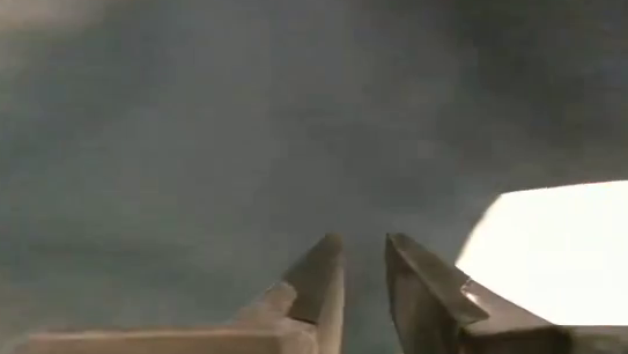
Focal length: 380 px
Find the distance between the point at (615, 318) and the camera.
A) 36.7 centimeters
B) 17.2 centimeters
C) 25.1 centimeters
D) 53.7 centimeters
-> C)
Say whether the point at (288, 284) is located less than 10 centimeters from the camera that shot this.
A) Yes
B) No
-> A)
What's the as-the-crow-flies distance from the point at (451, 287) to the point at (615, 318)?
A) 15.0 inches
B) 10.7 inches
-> B)
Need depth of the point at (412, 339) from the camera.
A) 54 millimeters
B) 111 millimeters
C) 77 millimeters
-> C)
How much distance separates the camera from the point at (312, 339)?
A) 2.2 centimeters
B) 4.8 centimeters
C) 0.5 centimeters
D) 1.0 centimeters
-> B)
